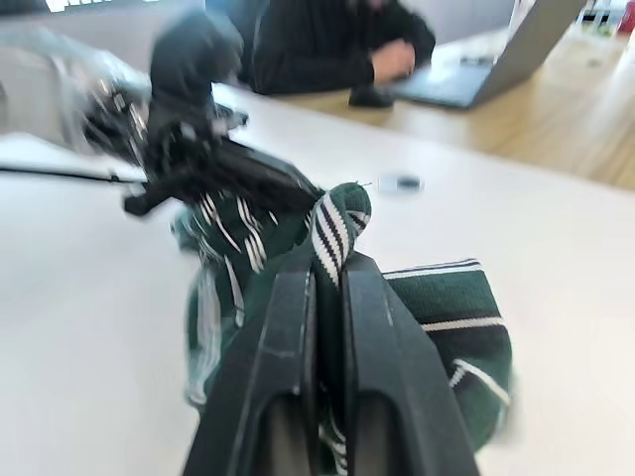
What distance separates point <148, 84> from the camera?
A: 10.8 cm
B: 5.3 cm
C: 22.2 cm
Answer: C
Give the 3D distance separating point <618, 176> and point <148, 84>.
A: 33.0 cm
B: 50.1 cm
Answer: B
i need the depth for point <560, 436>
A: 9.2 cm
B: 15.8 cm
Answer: B
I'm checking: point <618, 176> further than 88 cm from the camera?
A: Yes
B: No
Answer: B
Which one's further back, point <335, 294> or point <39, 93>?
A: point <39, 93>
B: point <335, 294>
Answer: A
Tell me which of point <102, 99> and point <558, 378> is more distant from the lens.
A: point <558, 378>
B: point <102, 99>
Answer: B
